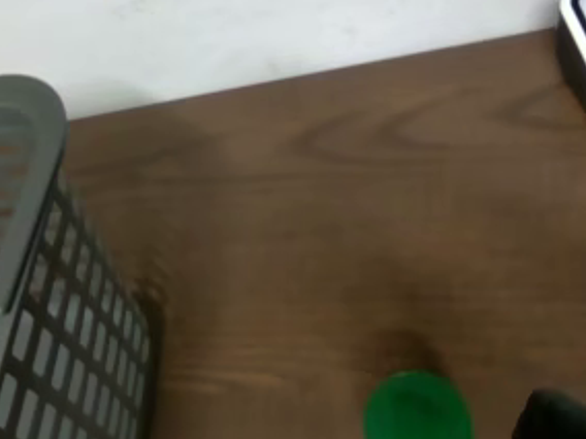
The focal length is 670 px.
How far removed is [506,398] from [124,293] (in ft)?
0.943

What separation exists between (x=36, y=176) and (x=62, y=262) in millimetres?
66

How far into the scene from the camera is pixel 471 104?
66.6 cm

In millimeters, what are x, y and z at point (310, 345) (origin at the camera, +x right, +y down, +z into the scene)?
(12, 103, 566)

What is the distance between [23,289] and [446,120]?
458mm

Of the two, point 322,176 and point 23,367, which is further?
point 322,176

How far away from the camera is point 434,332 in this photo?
1.807 ft

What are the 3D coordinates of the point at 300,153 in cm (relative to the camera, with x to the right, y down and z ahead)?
(0.5, -6.6, 67.9)

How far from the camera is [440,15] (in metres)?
0.681

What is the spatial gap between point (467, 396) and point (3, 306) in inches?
13.79

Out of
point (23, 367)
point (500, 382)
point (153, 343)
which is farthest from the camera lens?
point (153, 343)

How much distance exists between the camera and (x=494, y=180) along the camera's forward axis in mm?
614

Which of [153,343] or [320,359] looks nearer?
[320,359]

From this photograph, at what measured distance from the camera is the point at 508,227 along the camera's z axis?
1.926ft

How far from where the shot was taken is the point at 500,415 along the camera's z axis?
508 millimetres

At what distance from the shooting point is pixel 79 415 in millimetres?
406

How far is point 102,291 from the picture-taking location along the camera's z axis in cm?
45.5

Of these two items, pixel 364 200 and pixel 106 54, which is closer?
pixel 364 200

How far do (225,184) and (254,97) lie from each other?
117mm

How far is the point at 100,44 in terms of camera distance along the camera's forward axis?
0.698 m

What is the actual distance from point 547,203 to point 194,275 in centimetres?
31.0

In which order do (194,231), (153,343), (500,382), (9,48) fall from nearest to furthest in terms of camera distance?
(500,382) → (153,343) → (194,231) → (9,48)

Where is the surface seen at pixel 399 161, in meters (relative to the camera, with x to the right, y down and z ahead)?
(0.096, -0.055, 0.648)
